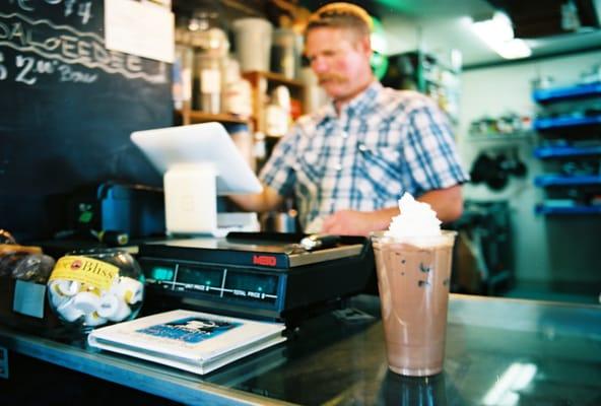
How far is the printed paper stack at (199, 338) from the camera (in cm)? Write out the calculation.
Opposite edges: (87, 340), (285, 338)
Actual size ≈ 28.4 cm
Apparent size = sqrt((285 - 87)^2 + (340 - 338)^2) = 198 px
Focal length ≈ 550 px
Depth = focal length * actual size / apparent size = 550 * 28.4 / 198 = 78.9 cm
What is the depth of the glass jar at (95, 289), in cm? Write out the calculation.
Opposite edges: (47, 288), (144, 288)
Actual size ≈ 16.3 cm
Apparent size = 144 - 47 = 97 px
Depth = focal length * actual size / apparent size = 550 * 16.3 / 97 = 92.4 cm
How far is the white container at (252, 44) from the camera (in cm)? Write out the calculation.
Opposite edges: (252, 17), (252, 70)
Actual size ≈ 31.1 cm
Apparent size = 70 - 17 = 53 px
Depth = focal length * actual size / apparent size = 550 * 31.1 / 53 = 322.7 cm
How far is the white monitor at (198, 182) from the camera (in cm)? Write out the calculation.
Opposite edges: (173, 126), (215, 235)
Actual size ≈ 29.1 cm
Apparent size = sqrt((215 - 173)^2 + (235 - 126)^2) = 117 px
Depth = focal length * actual size / apparent size = 550 * 29.1 / 117 = 136.8 cm
